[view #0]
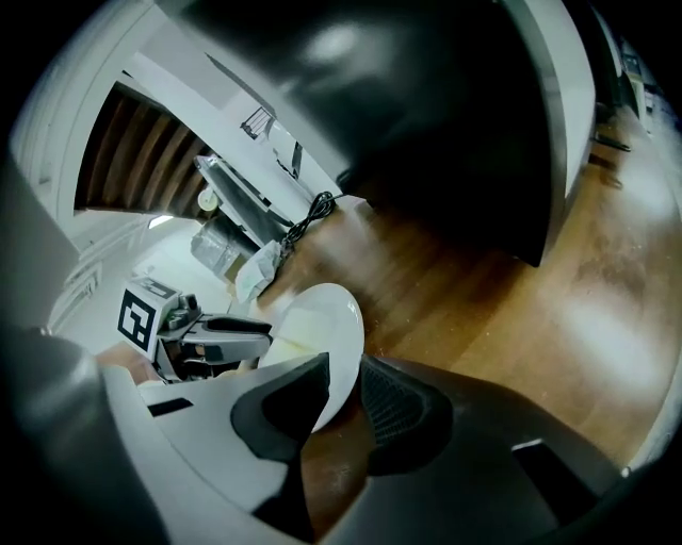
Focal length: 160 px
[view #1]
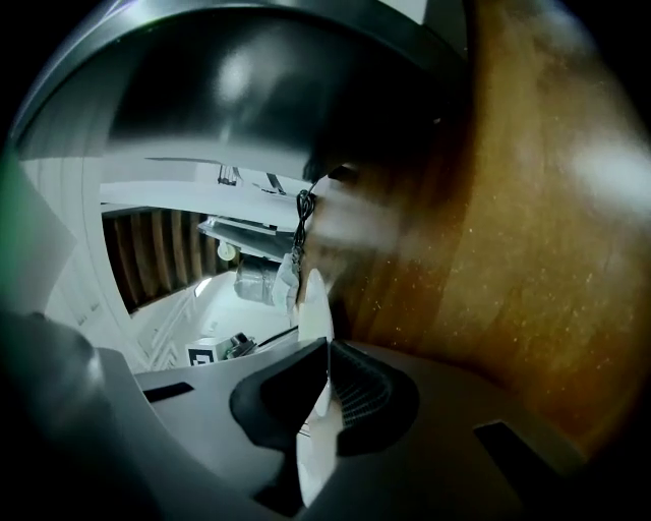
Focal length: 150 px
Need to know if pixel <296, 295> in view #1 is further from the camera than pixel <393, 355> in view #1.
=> yes
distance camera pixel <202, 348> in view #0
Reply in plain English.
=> The camera is separated from pixel <202, 348> in view #0 by 5.3 inches.
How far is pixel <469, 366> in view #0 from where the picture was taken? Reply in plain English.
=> The distance between the lens and pixel <469, 366> in view #0 is 2.6 inches.
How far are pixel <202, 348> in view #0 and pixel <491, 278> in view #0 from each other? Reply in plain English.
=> Measured in 3D, the distance from pixel <202, 348> in view #0 to pixel <491, 278> in view #0 is 10.5 inches.
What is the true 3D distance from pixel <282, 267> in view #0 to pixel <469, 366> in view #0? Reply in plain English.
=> The distance from pixel <282, 267> in view #0 to pixel <469, 366> in view #0 is 15.4 inches.
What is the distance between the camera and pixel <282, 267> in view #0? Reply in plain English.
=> The distance between the lens and pixel <282, 267> in view #0 is 15.2 inches.
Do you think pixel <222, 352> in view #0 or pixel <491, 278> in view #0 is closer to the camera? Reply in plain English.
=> Comparing pixel <222, 352> in view #0 and pixel <491, 278> in view #0, the smaller distance from the camera belongs to pixel <491, 278> in view #0.
